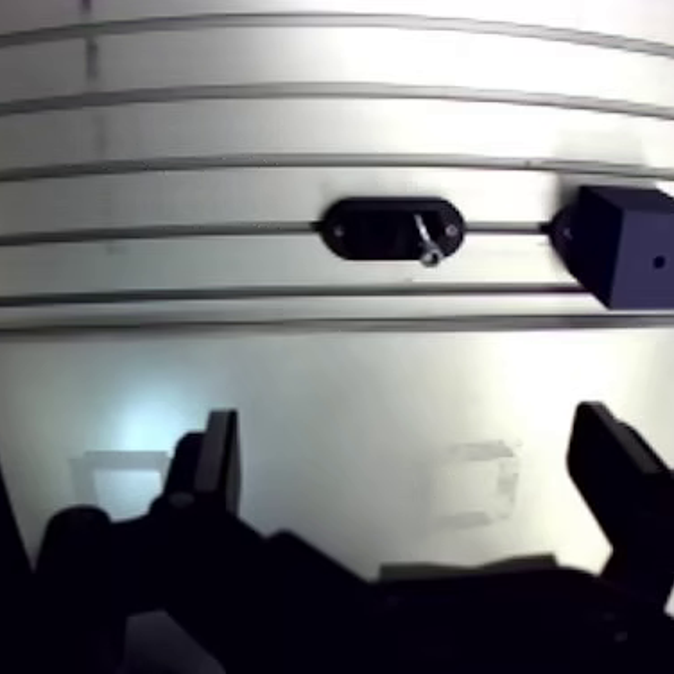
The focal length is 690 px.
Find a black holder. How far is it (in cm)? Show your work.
Location: (364, 230)
Endpoints: (316, 231), (465, 231)
Size in pixels = 465 - 316 = 149 px
Real size ≈ 10.9 cm
Distance = focal length · real size / size in pixels = 690 · 10.9 / 149 = 50.5 cm
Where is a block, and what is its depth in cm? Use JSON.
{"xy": [630, 248], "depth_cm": 43.2}
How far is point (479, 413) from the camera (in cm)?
56.4
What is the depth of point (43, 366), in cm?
52.0
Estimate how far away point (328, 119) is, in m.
0.457
